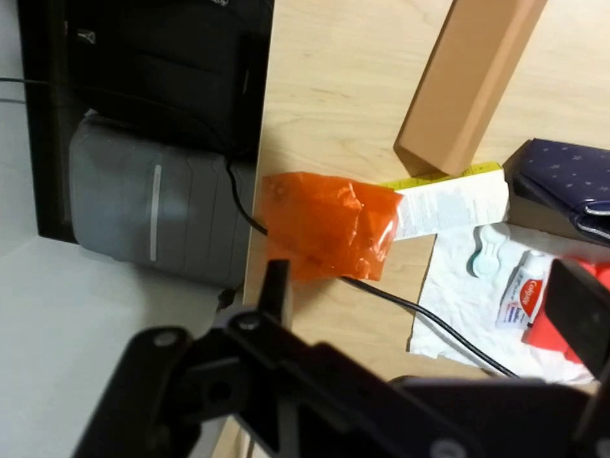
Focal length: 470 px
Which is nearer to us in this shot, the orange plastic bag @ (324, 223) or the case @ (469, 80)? The case.
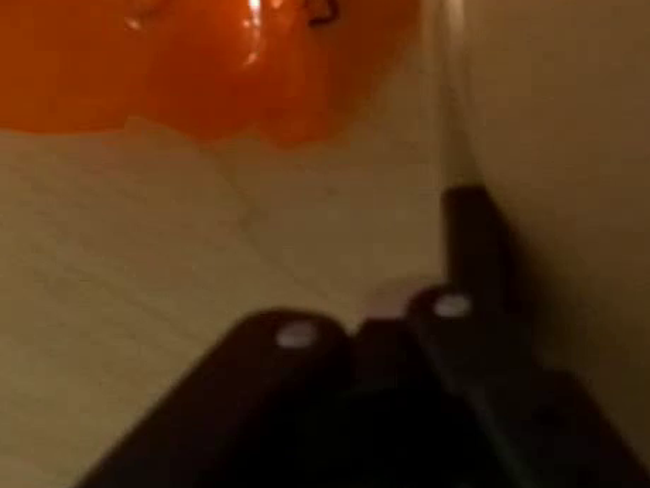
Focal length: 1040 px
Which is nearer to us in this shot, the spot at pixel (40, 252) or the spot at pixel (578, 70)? The spot at pixel (578, 70).
